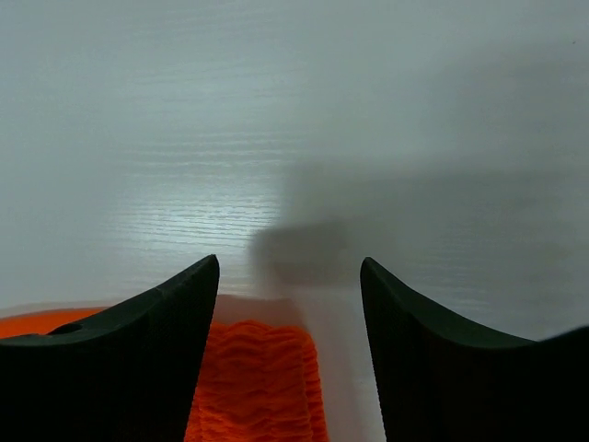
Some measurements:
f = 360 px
Am I, at my fingertips, closer than 10 centimeters to the waistband seen at (262, 378)?
yes
